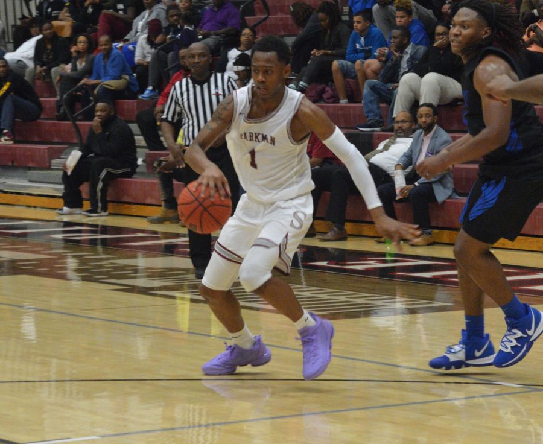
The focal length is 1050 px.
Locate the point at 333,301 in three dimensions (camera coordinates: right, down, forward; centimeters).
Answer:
(46, 58, 769)

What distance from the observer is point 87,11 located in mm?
19094

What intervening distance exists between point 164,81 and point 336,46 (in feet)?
9.59

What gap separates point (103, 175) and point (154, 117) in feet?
3.53

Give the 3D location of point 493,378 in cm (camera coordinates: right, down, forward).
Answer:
(111, 78, 524)

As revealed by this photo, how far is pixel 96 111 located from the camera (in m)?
14.1

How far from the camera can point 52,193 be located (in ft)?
51.6

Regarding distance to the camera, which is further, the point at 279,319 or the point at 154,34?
the point at 154,34

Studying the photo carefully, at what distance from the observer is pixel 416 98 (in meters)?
12.2

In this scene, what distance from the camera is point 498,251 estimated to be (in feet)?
34.9

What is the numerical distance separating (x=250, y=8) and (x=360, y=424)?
14.0 meters

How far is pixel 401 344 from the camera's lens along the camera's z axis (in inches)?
240

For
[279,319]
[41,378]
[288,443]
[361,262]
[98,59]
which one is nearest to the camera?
[288,443]

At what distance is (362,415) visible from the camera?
443cm

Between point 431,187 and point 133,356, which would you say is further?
point 431,187

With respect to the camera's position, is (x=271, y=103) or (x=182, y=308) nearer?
(x=271, y=103)

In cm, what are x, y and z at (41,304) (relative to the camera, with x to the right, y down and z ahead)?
(-164, 59, 749)

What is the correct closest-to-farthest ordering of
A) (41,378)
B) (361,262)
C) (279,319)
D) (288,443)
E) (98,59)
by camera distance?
1. (288,443)
2. (41,378)
3. (279,319)
4. (361,262)
5. (98,59)

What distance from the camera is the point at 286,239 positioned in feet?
16.9

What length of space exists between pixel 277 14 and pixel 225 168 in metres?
8.85

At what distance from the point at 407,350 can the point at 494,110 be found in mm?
1645

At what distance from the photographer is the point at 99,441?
398 cm

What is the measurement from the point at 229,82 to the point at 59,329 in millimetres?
3168
